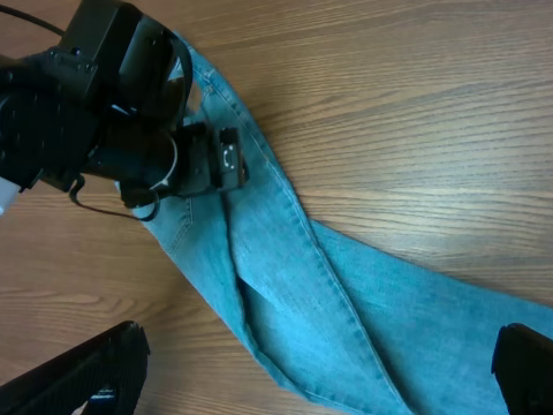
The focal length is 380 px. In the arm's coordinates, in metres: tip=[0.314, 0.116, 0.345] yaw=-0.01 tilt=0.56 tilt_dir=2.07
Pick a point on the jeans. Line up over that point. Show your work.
Jeans: pixel (368, 332)
Going straight down, the gripper lands at: (411, 251)
Error right in the picture: about -0.051 m
Error up in the picture: about -0.097 m
Picture right, in the arm's axes = (cos(yaw), sin(yaw)) = (cos(-0.01), sin(-0.01)) = (1.000, -0.010)
Picture up, in the arm's axes = (-sin(yaw), cos(yaw)) = (0.010, 1.000)
Move = error right * picture right + error up * picture up = -0.051 * (1.000, -0.010) + (-0.097) * (0.010, 1.000) = (-0.052, -0.096) m
Goal = tip + move = (0.314, 0.116) + (-0.052, -0.096) = (0.262, 0.020) m
Distance to move = sqrt((-0.052)^2 + (-0.096)^2) = 0.109 m
Lined up before the move (within 0.02 m)? 0.109 >= 0.02, so no
